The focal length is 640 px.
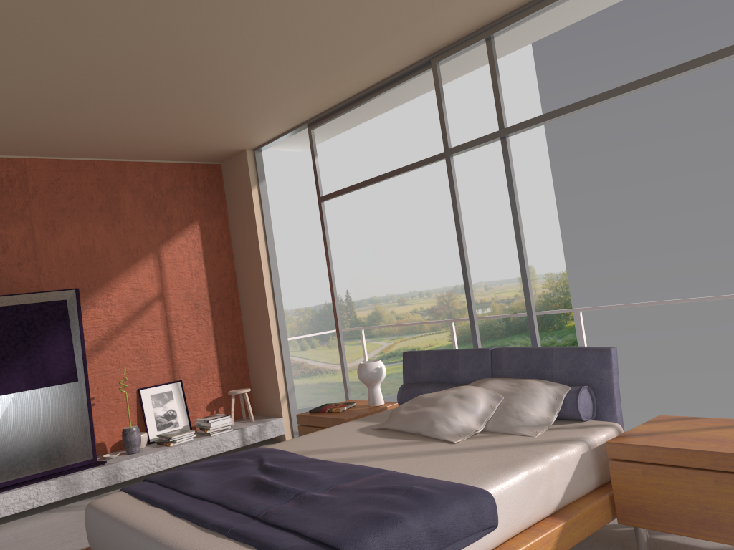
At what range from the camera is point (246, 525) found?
2477mm

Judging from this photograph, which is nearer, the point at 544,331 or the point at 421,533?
the point at 421,533

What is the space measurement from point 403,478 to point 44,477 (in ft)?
12.8

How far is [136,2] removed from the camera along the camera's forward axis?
3.44 m

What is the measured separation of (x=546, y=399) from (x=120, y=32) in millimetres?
3248

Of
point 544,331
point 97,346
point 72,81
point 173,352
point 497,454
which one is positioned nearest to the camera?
point 497,454

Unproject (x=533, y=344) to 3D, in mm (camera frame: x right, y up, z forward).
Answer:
(1154, -484, 4404)

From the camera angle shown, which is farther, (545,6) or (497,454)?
(545,6)

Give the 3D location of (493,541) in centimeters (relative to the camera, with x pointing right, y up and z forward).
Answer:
(51, -108, 257)

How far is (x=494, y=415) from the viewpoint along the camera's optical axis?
3544 mm

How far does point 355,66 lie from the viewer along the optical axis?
4.86 meters

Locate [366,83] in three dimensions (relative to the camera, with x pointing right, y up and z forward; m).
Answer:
(0.00, 1.59, 5.27)

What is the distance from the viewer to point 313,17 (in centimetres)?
392

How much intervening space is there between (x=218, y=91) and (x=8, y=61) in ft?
4.88

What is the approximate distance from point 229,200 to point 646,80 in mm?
4764

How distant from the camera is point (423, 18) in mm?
4158

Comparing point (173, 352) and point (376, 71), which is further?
point (173, 352)

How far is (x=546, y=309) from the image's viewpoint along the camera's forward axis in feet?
77.9

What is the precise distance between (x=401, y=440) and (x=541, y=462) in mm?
972

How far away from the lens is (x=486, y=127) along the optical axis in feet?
78.7

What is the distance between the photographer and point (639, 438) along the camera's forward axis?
298cm

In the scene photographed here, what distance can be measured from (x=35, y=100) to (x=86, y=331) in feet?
7.74

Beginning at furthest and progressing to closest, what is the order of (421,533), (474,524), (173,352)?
(173,352) > (474,524) > (421,533)
